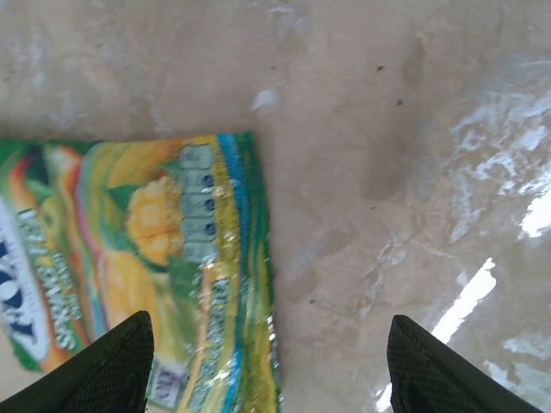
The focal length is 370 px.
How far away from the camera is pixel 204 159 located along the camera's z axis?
0.414ft

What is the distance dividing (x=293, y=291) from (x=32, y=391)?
0.337 feet

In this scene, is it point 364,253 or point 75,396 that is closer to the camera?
point 75,396

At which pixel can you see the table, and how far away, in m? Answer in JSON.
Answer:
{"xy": [394, 172], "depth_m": 0.124}

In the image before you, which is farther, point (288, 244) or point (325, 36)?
point (288, 244)

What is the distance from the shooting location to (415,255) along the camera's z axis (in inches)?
5.17

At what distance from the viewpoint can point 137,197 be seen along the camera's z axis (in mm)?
131

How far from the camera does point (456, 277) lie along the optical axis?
0.13 meters

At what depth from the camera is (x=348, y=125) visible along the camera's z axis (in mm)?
124

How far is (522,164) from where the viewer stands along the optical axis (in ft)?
0.37

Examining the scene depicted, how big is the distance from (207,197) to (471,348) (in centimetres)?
11.0

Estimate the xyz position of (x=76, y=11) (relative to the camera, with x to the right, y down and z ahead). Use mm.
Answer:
(-77, -75, 142)

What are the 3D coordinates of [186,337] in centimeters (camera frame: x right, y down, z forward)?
(-3.4, 5.1, 14.3)

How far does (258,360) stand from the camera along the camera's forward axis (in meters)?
0.15

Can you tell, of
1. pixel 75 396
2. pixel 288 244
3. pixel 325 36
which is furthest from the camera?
pixel 288 244

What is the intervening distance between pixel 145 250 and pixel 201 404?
73 mm

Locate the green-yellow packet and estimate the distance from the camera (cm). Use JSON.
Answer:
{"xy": [148, 266], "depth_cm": 13.7}

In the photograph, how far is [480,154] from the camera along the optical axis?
115 mm

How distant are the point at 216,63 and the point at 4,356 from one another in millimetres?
237
